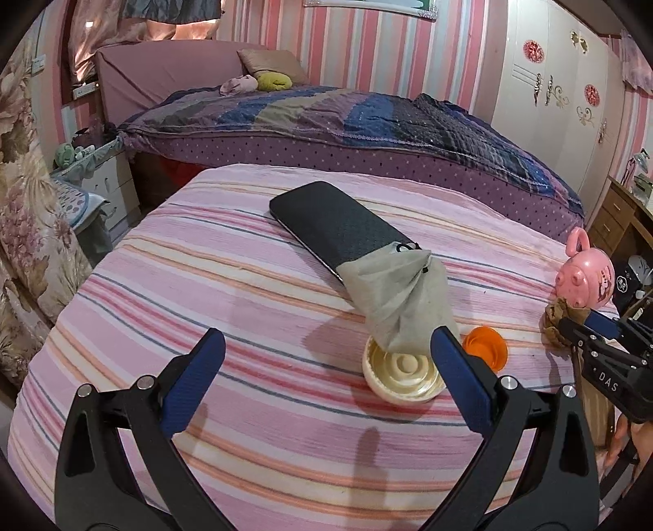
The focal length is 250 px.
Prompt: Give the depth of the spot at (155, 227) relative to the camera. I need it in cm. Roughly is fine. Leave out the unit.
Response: 23

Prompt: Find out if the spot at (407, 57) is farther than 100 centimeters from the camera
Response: yes

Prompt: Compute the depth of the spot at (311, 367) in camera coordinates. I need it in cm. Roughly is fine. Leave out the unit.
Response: 15

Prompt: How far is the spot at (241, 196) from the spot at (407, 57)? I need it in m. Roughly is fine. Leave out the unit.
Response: 2.58

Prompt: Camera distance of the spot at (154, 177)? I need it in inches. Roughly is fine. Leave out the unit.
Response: 38

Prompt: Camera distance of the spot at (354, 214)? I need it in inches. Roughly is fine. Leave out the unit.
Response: 10

